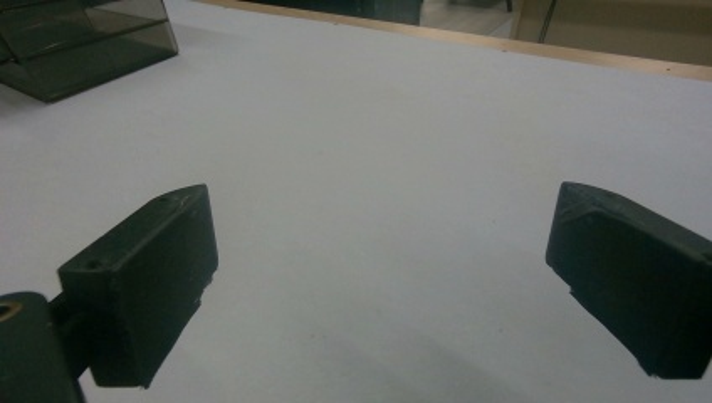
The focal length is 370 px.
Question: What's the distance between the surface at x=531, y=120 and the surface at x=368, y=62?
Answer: about 0.165 m

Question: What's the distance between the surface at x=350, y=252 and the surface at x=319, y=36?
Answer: about 0.334 m

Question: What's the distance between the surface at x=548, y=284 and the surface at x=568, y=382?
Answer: about 0.041 m

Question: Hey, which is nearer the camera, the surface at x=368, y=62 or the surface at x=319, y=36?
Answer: the surface at x=368, y=62

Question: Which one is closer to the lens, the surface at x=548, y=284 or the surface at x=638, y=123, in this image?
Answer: the surface at x=548, y=284

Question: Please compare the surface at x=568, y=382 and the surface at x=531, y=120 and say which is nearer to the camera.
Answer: the surface at x=568, y=382

